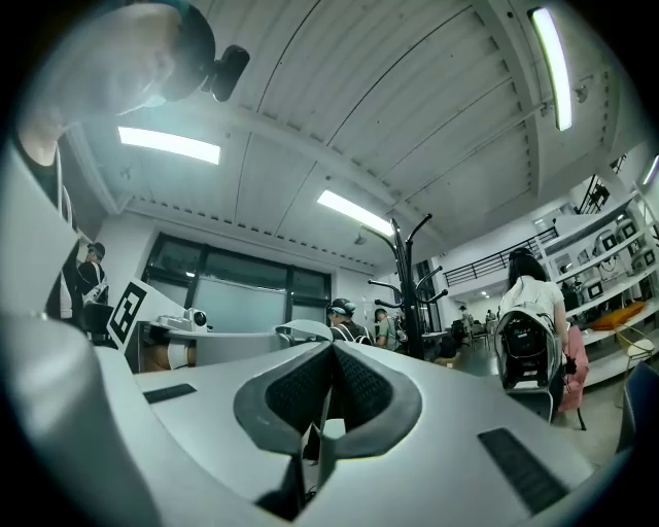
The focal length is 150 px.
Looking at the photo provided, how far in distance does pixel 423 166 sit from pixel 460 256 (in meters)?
6.267

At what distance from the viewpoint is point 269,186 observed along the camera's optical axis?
178.6 centimetres

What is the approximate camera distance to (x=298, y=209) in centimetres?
218.3

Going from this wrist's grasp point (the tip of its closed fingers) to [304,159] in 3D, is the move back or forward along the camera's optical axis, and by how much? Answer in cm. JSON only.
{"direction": "forward", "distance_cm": 135.9}

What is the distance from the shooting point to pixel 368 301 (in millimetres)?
3112

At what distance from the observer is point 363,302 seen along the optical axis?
9.985 ft

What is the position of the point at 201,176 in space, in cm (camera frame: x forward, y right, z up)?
(149.3, -165.8, 111.6)

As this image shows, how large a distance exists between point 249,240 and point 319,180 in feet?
5.658

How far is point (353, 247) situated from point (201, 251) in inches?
117.29

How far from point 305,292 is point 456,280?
6537mm

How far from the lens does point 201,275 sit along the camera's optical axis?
7.604ft

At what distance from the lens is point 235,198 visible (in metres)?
1.904

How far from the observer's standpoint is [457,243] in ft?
8.268

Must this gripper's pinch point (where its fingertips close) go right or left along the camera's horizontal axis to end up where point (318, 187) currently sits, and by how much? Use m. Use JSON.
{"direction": "left", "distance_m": 0.147}

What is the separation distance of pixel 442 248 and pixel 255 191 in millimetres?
3370

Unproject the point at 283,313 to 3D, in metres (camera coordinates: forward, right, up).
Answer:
(2.924, -0.933, -0.985)

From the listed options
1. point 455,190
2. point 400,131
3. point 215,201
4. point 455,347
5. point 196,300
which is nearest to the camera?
point 400,131

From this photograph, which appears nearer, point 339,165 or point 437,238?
point 339,165

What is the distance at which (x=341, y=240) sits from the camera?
2.951 meters

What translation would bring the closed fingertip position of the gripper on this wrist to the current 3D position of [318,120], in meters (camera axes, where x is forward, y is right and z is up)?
(1.001, -0.103, 1.338)

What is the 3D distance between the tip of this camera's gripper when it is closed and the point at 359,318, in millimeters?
2973

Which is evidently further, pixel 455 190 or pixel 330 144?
pixel 455 190

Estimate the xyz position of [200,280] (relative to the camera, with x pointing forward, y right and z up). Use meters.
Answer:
(2.284, -2.322, -0.300)

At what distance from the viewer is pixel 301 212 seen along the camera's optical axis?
224.1 cm

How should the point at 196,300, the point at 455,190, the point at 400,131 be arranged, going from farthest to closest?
the point at 196,300, the point at 455,190, the point at 400,131

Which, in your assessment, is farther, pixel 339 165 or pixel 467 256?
pixel 467 256

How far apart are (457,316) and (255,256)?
7.939 metres
